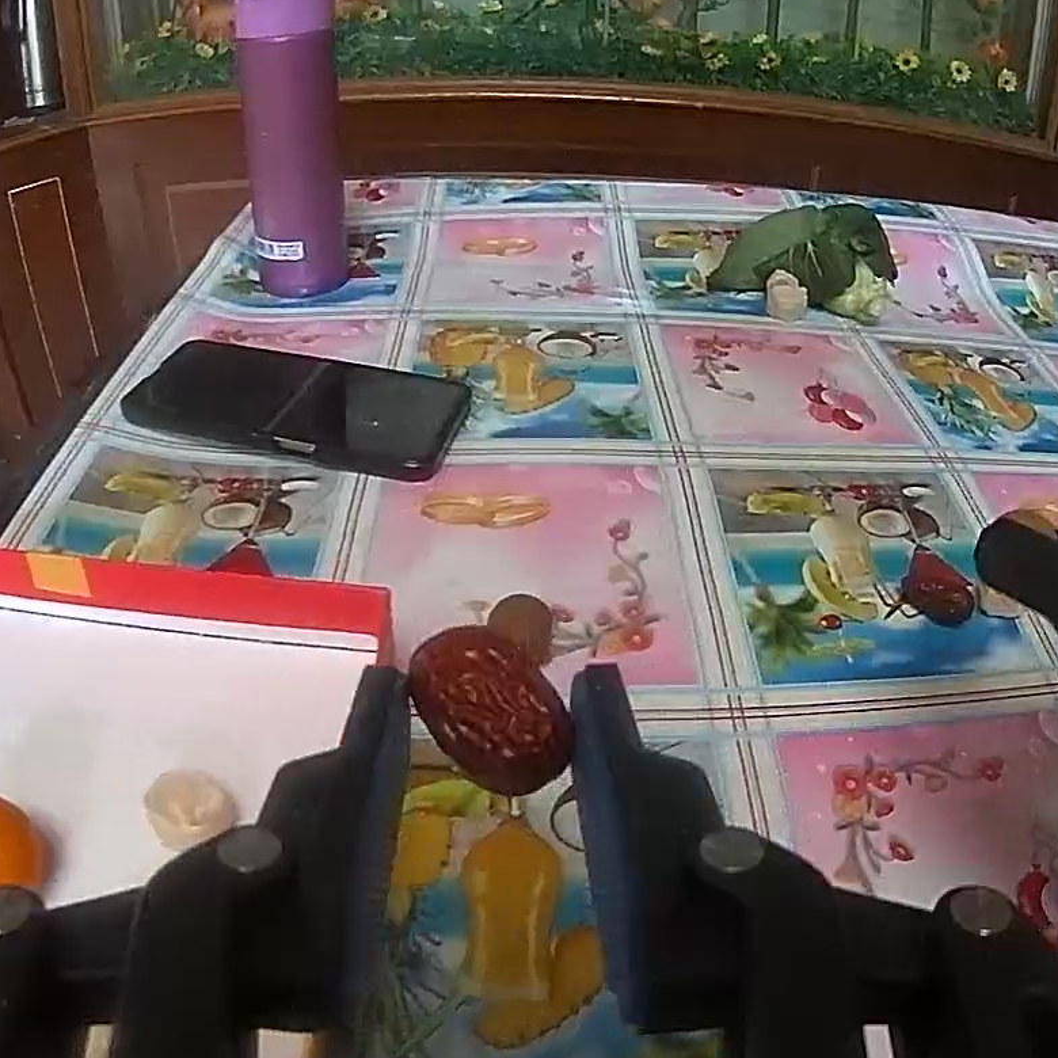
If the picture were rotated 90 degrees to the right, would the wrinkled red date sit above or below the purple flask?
below
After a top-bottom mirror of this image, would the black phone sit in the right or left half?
left
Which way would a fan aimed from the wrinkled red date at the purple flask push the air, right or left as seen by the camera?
left
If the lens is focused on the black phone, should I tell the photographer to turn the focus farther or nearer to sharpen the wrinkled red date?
nearer
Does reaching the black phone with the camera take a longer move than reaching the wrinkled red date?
yes
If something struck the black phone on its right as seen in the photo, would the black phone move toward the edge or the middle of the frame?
the edge
